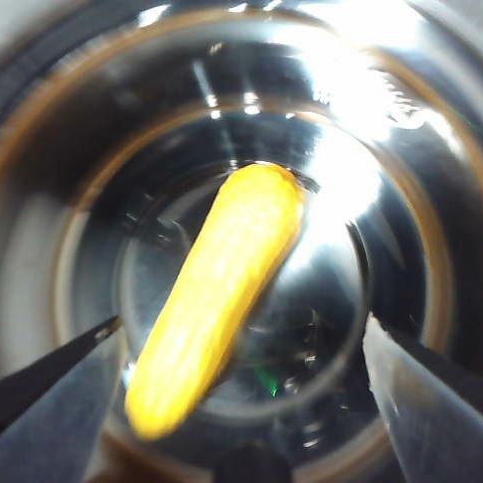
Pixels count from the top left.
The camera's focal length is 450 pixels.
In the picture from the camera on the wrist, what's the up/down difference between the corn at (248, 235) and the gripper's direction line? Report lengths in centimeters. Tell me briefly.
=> That's 0.4 centimeters up, gripper frame.
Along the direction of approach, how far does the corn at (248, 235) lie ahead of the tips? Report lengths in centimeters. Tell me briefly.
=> 6.6 centimeters more.
